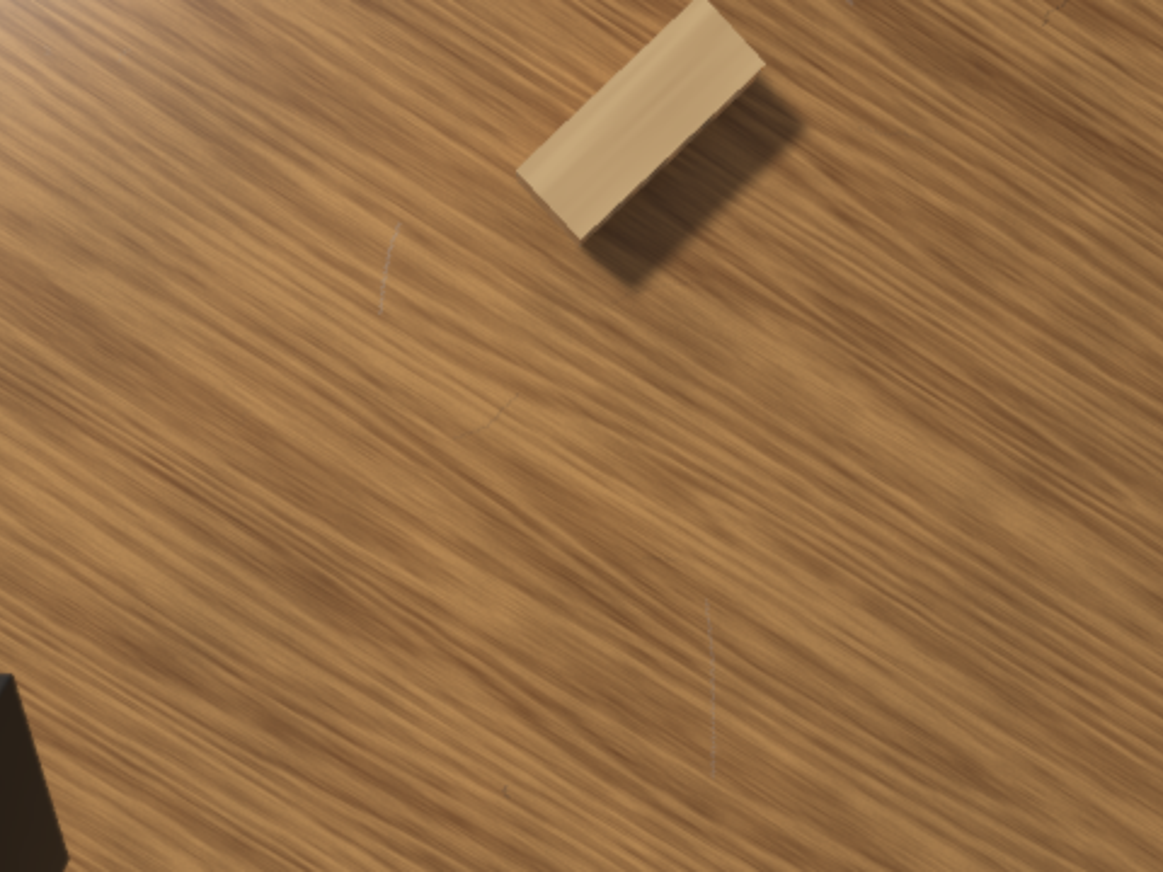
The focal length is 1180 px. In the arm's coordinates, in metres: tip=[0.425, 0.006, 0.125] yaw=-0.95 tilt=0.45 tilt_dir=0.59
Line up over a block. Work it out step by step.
Block: pixel (640, 119)
Going straight down, the gripper lands at: (601, 490)
Error right in the image ≈ 0.009 m
Error up in the image ≈ 0.080 m
Image right, in the arm's axes = (cos(yaw), sin(yaw)) = (cos(-0.95), sin(-0.95)) = (0.582, -0.813)
Image up, in the arm's axes = (-sin(yaw), cos(yaw)) = (0.813, 0.582)
Move = error right × image right + error up × image up = 0.009 × (0.582, -0.813) + 0.080 × (0.813, 0.582) = (0.070, 0.039) m
Target = tip + move = (0.425, 0.006) + (0.070, 0.039) = (0.495, 0.045) m
Distance to move = √(0.070² + 0.039²) = 0.080 m
Already lined up (within 0.02 m)? 0.080 ≥ 0.02, so no
